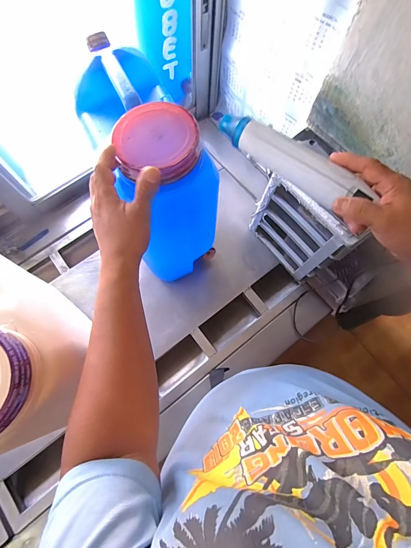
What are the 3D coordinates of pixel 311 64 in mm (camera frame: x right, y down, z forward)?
(215, -425, 605)

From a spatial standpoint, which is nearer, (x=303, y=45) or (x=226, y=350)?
(x=303, y=45)

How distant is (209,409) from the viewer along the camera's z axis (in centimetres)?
38.3

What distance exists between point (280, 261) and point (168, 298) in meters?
0.319

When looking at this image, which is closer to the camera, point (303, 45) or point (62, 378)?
point (62, 378)

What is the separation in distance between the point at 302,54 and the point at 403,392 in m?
1.409

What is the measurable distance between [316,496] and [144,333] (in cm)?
22.8

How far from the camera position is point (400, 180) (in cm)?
31.0

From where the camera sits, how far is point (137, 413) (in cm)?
31.2

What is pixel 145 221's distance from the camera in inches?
13.54

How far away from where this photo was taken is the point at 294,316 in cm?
76.5

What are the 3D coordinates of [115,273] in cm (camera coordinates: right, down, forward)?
(-10.1, 0.0, 33.3)

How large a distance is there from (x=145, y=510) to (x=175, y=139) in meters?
0.401

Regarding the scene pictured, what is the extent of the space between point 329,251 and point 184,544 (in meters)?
0.548

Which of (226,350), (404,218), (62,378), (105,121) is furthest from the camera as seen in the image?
(226,350)

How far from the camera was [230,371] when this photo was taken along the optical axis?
71.1cm

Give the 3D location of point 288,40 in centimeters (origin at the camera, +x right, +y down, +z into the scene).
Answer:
(17.2, -48.3, 61.5)

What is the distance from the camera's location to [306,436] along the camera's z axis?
0.280 meters

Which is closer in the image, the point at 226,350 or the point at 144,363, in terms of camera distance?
the point at 144,363

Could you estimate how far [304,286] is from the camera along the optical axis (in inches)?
30.96

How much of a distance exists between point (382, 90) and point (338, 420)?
523mm

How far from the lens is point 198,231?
1.952ft

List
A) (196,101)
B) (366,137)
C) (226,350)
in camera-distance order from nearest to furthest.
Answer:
(366,137), (226,350), (196,101)
